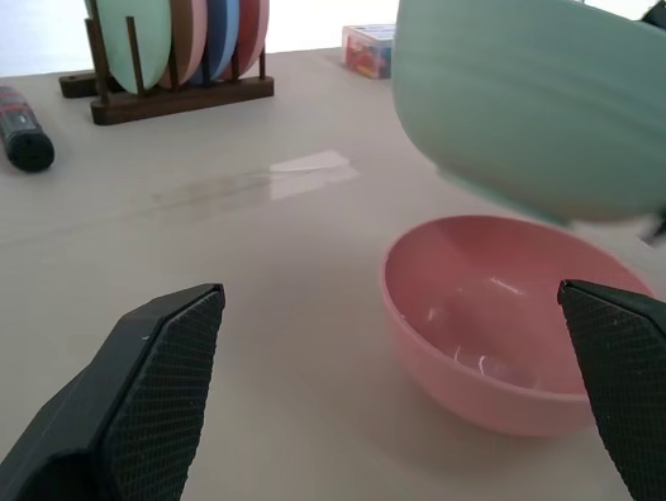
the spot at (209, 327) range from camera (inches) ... 3.8
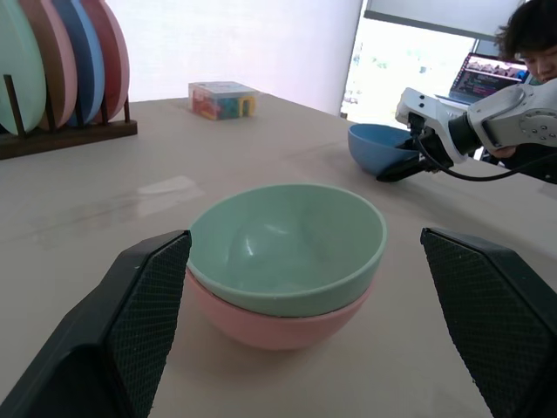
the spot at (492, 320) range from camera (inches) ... 2.8
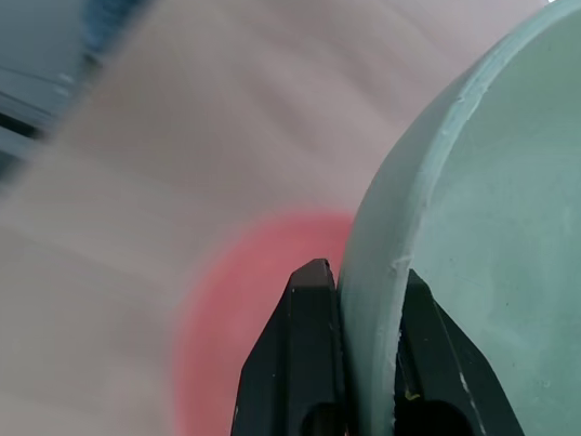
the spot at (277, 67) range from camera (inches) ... 11.4
